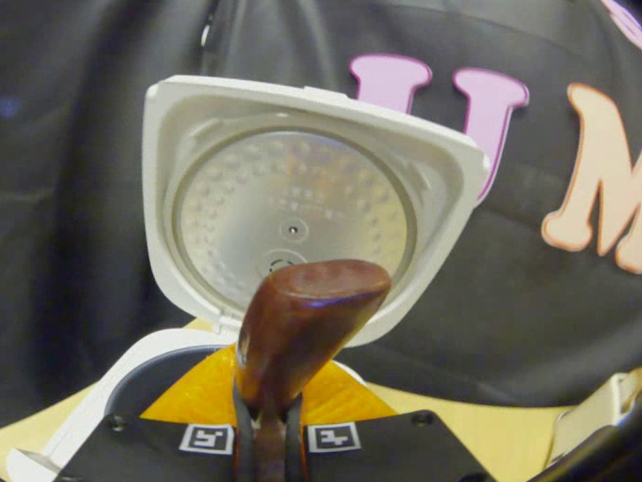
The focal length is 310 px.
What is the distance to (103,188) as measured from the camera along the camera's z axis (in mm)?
391

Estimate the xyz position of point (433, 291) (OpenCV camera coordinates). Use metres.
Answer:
(0.201, 0.103, 0.500)

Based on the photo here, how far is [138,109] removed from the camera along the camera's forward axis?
0.390m

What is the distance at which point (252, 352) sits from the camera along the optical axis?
0.076 metres

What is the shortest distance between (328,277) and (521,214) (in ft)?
1.586

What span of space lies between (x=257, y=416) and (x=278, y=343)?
0.045m

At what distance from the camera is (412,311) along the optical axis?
520 mm

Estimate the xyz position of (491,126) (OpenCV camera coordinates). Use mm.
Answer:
(284, -195, 393)

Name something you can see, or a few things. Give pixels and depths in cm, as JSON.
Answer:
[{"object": "wooden spoon", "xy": [300, 328], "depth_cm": 6.5}]

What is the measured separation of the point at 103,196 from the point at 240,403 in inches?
18.77

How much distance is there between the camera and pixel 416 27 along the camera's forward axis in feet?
1.223

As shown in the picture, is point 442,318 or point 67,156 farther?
point 442,318

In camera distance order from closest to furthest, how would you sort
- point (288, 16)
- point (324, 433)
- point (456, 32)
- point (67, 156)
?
point (324, 433)
point (67, 156)
point (456, 32)
point (288, 16)

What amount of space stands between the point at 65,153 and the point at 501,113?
682mm

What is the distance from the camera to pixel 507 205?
42.1 cm

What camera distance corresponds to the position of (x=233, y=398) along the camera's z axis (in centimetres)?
8.8

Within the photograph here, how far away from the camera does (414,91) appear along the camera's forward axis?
1.373 ft

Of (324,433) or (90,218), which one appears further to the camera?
(90,218)
